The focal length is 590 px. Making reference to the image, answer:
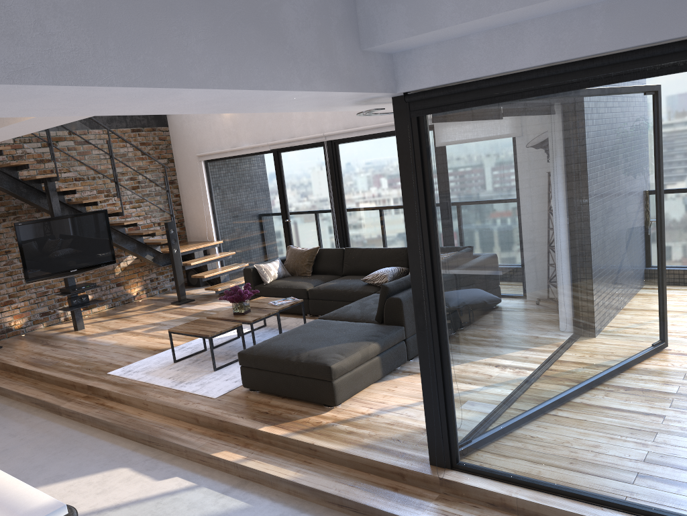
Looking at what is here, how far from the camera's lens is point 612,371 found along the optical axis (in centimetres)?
271

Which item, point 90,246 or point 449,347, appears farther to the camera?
point 90,246

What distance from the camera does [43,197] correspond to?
7.79 metres

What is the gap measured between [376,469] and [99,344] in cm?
463

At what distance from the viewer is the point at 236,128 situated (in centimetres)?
886

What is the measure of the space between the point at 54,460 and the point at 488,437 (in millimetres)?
3322

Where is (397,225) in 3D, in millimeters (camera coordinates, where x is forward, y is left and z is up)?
(7583, -688, 531)

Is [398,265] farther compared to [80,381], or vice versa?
[398,265]

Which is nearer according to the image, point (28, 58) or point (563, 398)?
point (28, 58)

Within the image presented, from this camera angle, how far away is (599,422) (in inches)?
110

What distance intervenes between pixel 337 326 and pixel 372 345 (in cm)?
57

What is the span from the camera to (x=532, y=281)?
9.33 feet

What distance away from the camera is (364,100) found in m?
3.05

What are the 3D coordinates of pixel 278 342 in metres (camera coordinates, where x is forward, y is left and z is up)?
(4.85, 0.53, -0.62)

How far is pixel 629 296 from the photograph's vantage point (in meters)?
2.59

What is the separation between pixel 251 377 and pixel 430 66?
2973 mm

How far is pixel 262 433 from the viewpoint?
4.13 metres

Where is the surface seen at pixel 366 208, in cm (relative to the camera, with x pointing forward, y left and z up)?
(782, -30, 77)

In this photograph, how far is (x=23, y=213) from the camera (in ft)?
26.4

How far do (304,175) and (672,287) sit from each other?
6329mm

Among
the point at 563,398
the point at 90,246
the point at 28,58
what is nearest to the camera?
the point at 28,58

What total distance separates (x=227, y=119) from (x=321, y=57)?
6845 millimetres

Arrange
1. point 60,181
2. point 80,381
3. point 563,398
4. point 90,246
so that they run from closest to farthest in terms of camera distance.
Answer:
point 563,398 → point 80,381 → point 90,246 → point 60,181
